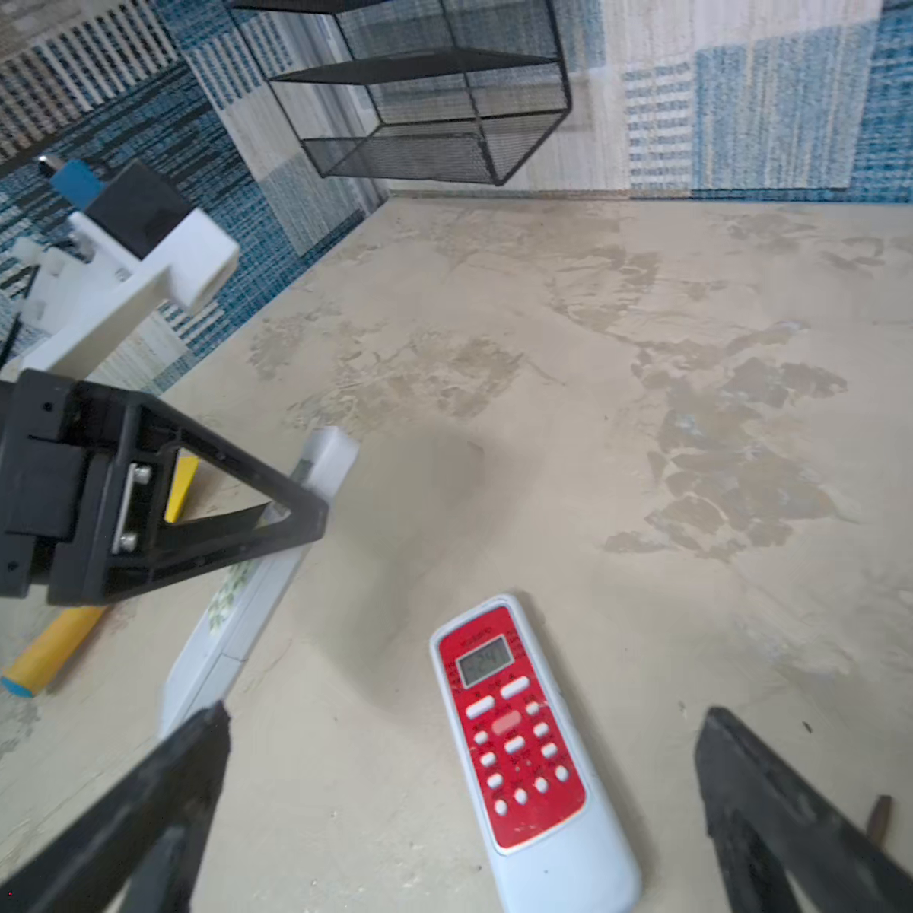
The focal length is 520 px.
end-effector offset to the red remote near [562, 862] - 1.6in right, 5.3in down and 1.9in forward
